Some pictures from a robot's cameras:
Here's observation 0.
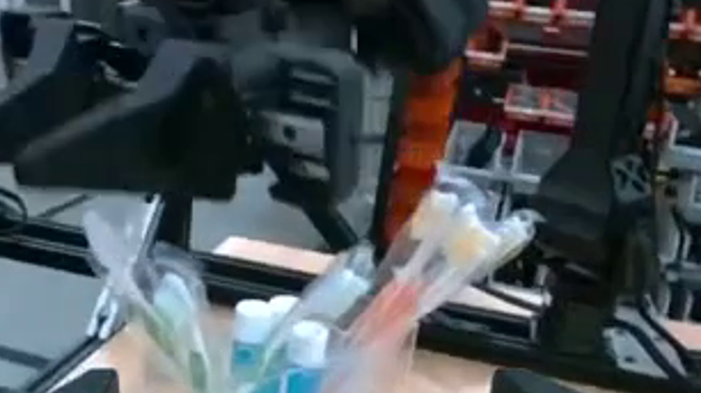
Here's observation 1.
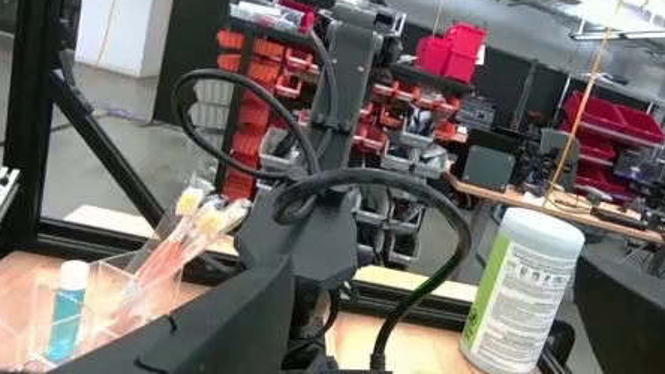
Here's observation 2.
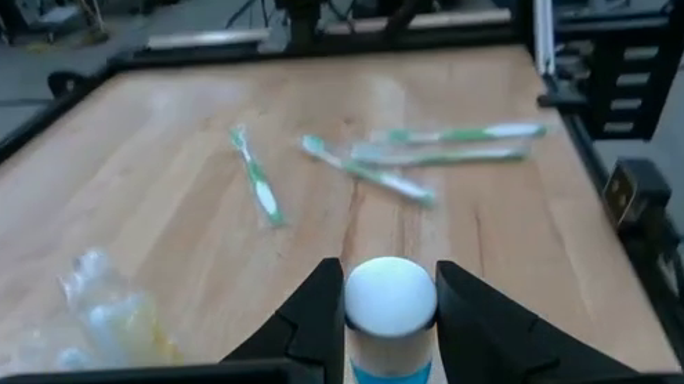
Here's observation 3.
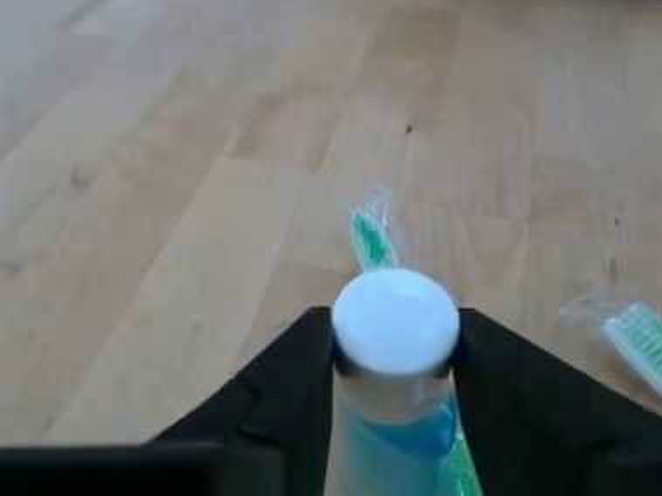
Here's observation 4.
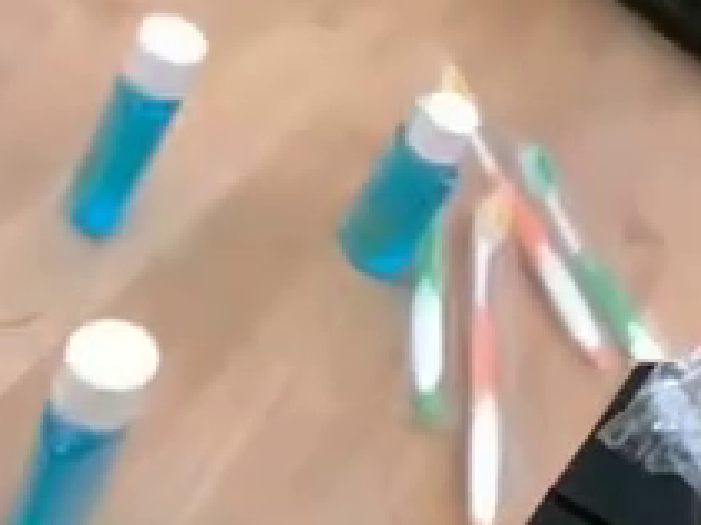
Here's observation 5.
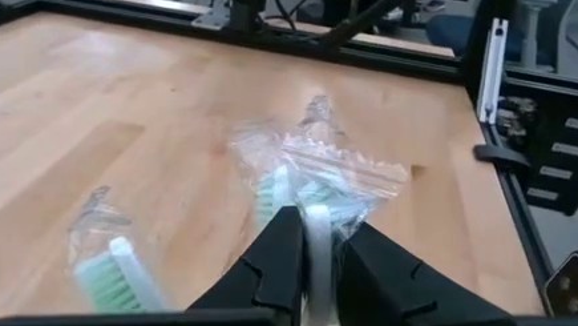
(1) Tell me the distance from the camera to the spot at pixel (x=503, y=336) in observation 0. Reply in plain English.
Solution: Seen from the camera, the spot at pixel (x=503, y=336) in observation 0 lies at a depth of 0.634 m.
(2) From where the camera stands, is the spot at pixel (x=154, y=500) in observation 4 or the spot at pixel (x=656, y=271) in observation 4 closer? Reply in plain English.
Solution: Between the spot at pixel (x=656, y=271) in observation 4 and the spot at pixel (x=154, y=500) in observation 4, the nearer to the camera turns out to be the spot at pixel (x=154, y=500) in observation 4.
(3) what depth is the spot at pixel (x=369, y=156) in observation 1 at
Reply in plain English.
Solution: The z-distance from the camera to the spot at pixel (x=369, y=156) in observation 1 is 2.335 m.
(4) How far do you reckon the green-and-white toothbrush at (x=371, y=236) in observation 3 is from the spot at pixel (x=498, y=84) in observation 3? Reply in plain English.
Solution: Measured point to point, the green-and-white toothbrush at (x=371, y=236) in observation 3 and the spot at pixel (x=498, y=84) in observation 3 are 0.132 m apart.
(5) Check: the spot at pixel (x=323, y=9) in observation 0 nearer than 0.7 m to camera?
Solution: yes
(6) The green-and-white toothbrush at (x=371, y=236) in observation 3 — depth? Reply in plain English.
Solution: In camera coordinates, the green-and-white toothbrush at (x=371, y=236) in observation 3 has a depth of 0.226 m.
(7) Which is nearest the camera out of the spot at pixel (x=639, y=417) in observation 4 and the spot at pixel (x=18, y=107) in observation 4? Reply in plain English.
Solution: Measured from the camera, the closer of the spot at pixel (x=639, y=417) in observation 4 and the spot at pixel (x=18, y=107) in observation 4 is the spot at pixel (x=639, y=417) in observation 4.
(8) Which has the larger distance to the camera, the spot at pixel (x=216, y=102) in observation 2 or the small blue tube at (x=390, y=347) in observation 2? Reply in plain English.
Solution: Comparing how far the spot at pixel (x=216, y=102) in observation 2 and the small blue tube at (x=390, y=347) in observation 2 are from the camera, the farther is the spot at pixel (x=216, y=102) in observation 2.
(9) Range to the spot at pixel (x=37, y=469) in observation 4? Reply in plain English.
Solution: The range from the camera to the spot at pixel (x=37, y=469) in observation 4 is 0.325 m.
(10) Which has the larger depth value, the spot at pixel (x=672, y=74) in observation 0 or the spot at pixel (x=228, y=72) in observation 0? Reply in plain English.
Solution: Of the spot at pixel (x=672, y=74) in observation 0 and the spot at pixel (x=228, y=72) in observation 0, the more remote from the camera is the spot at pixel (x=672, y=74) in observation 0.
